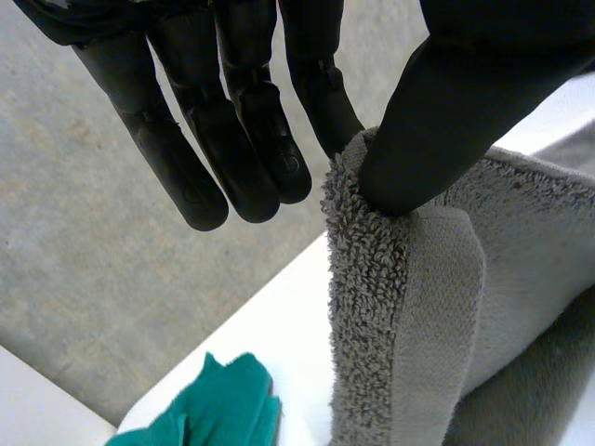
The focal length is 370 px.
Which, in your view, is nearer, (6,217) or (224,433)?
(224,433)

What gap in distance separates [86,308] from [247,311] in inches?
10.89

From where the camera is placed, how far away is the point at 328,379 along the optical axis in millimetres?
412

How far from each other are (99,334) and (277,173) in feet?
2.112

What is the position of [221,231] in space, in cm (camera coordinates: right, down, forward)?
(-14.2, 1.1, 67.8)

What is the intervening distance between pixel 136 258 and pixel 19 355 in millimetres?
240

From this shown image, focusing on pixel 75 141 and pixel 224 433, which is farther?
pixel 75 141

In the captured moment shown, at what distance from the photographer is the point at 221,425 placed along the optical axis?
388 millimetres

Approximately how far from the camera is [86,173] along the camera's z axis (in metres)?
0.587

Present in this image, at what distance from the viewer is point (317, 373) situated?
43.3cm

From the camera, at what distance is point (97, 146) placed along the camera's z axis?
0.586 m

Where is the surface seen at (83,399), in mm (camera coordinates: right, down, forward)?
(-381, 307, 641)

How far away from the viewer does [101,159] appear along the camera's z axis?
0.591 metres

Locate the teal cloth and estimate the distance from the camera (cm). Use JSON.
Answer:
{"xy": [224, 409], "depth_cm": 40.0}

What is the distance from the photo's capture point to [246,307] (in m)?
0.701

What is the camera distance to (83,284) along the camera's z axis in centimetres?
61.5

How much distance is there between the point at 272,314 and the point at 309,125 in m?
0.360
